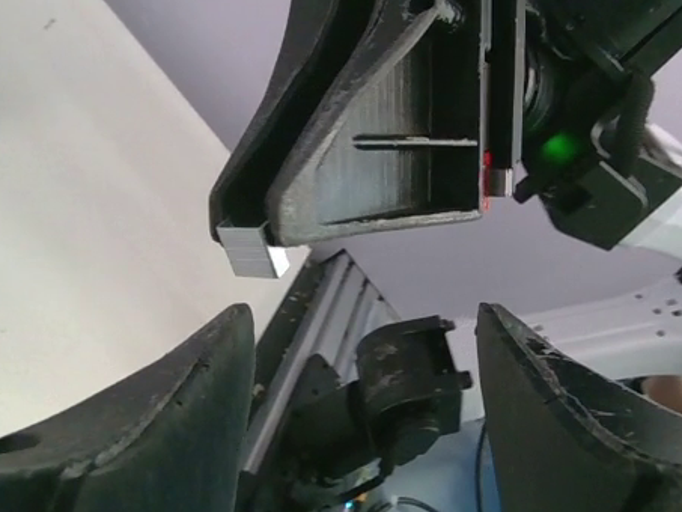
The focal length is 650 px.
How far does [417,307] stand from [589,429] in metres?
0.747

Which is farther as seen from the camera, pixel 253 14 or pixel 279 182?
pixel 253 14

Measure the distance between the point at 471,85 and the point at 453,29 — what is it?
0.017 m

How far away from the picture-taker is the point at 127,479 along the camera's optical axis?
73 mm

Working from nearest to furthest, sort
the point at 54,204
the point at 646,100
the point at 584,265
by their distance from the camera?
the point at 646,100, the point at 54,204, the point at 584,265

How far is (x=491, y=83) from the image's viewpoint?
0.210 m

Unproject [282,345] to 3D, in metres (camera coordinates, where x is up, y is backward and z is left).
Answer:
(-0.082, -0.600, 0.053)

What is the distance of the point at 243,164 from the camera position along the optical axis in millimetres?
162

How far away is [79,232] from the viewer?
466 millimetres

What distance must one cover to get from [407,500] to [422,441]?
179 mm

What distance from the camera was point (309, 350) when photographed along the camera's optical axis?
0.624 m

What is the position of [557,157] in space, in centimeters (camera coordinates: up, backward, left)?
(4.6, -29.6, -10.1)

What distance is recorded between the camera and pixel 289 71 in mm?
182

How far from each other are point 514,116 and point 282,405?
1.259 ft

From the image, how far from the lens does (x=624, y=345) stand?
17.54 inches

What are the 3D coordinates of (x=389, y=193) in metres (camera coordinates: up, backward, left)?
(0.018, -0.185, -0.014)

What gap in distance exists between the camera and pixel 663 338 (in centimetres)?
44.5

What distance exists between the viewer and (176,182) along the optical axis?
1.960 feet

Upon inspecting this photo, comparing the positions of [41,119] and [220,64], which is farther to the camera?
[220,64]

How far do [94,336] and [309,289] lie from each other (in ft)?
0.999

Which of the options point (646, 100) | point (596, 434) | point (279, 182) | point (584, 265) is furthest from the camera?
point (584, 265)

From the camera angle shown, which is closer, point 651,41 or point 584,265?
point 651,41

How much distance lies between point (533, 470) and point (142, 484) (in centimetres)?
5.7
